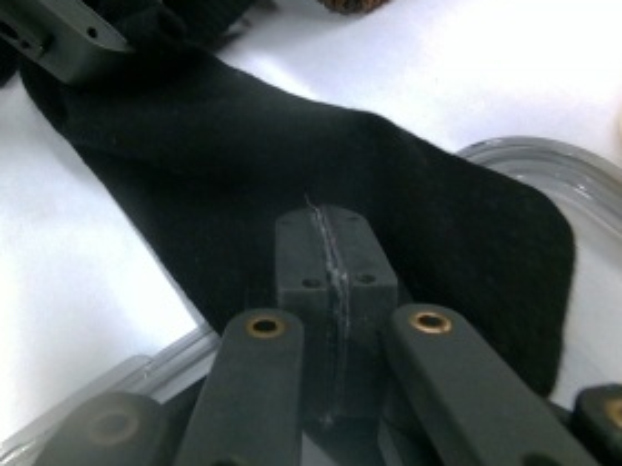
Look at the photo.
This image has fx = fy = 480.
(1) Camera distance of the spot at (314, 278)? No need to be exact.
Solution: The spot at (314, 278) sits about 76 mm away.
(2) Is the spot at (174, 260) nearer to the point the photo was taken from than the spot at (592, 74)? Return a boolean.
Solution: true
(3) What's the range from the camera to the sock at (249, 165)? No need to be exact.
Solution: Roughly 113 mm from the viewpoint.
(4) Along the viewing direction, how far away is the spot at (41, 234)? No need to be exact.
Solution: 140 mm.
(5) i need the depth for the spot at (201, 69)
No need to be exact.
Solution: Somewhere near 131 mm.
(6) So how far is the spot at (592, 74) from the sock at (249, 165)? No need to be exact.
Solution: Estimated: 114 mm.
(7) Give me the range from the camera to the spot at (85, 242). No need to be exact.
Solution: I'd estimate 137 mm.
